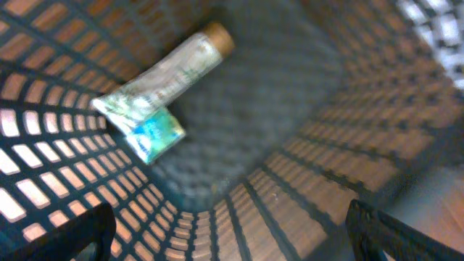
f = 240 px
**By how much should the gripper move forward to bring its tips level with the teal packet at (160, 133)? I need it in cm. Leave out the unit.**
23.2

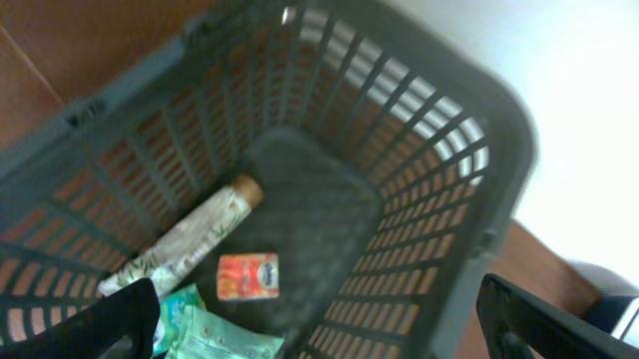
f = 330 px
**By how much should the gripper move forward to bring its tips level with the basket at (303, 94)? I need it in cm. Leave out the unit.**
38.9

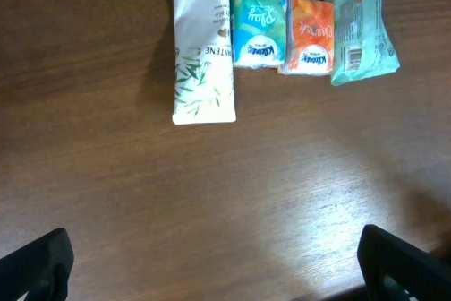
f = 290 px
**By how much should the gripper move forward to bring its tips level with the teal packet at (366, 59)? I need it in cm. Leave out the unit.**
24.4

